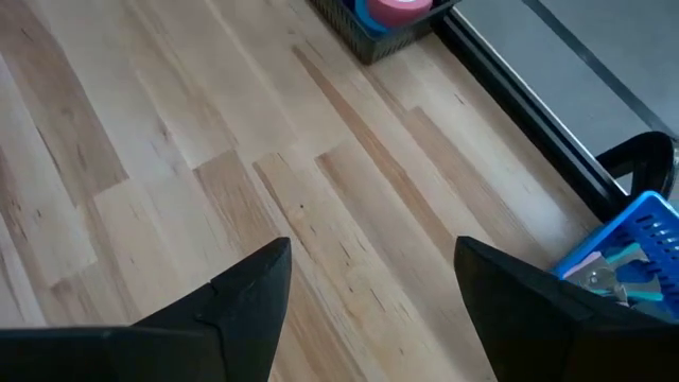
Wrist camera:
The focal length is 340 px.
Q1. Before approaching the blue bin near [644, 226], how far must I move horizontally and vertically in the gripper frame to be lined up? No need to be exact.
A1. 22 centimeters right, 6 centimeters down

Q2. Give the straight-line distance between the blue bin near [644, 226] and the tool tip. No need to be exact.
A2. 27 centimeters

